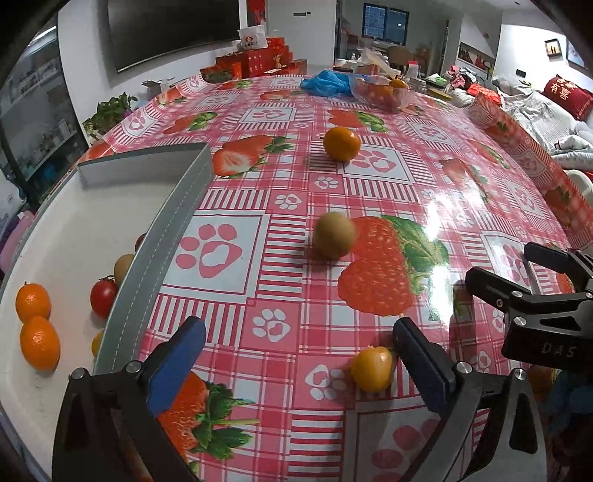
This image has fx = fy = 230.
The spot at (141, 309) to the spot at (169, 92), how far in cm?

48.6cm

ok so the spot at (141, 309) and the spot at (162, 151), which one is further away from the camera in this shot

The spot at (162, 151)

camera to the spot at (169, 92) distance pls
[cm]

34.2cm

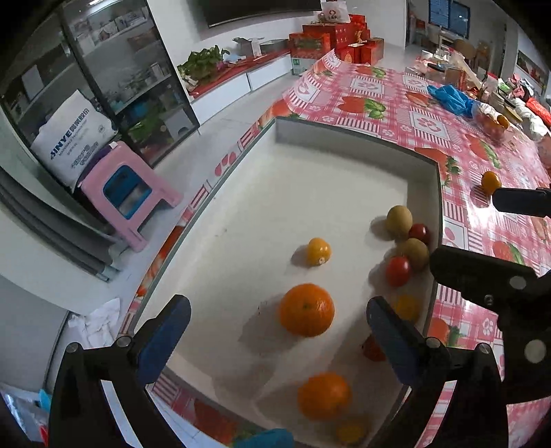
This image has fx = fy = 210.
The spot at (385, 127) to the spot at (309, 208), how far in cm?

20.6cm

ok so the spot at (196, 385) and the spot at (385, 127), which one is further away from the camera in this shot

The spot at (385, 127)

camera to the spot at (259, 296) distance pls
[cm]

17.4cm

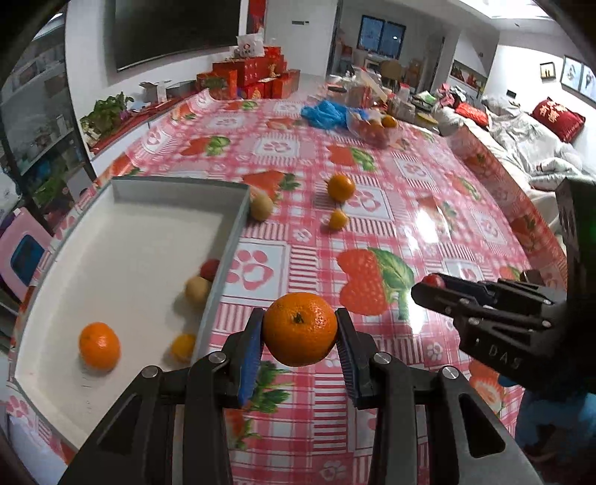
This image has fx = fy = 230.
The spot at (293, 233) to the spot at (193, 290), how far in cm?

12.0cm

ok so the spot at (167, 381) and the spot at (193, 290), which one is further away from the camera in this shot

The spot at (193, 290)

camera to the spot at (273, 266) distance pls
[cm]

21.3cm

